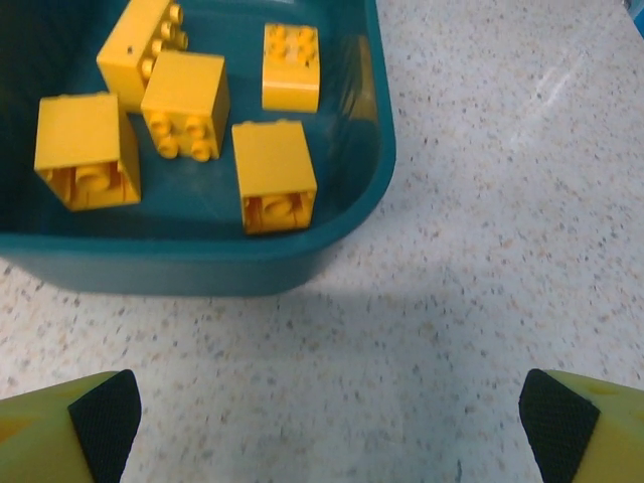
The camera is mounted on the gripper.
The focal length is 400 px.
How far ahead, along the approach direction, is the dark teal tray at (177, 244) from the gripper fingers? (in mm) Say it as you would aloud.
Twenty-nine millimetres.
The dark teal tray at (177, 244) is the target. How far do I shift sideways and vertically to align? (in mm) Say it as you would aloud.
Left forty-two millimetres, then up twenty-four millimetres.
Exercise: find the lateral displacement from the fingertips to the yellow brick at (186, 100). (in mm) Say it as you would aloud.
Left sixty-five millimetres.
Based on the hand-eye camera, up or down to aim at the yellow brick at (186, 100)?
Up.
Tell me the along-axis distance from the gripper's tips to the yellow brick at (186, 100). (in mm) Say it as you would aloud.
One hundred twenty-two millimetres.
